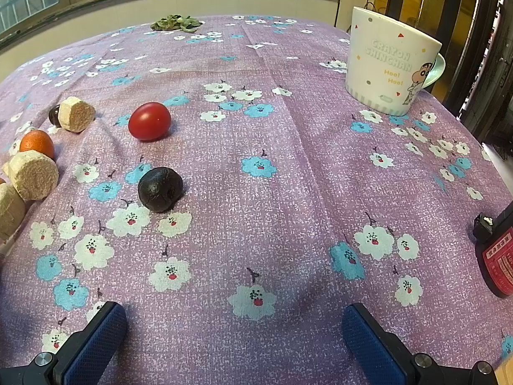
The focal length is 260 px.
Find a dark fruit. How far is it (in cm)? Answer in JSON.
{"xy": [161, 185], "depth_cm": 13.3}
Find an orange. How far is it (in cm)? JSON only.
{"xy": [35, 140], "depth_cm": 14.9}
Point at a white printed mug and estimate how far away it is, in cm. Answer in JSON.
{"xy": [393, 59], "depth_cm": 16.2}
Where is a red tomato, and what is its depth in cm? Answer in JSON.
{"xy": [149, 123], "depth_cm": 16.6}
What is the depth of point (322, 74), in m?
0.260
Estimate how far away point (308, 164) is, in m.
0.162
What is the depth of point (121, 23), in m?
0.845
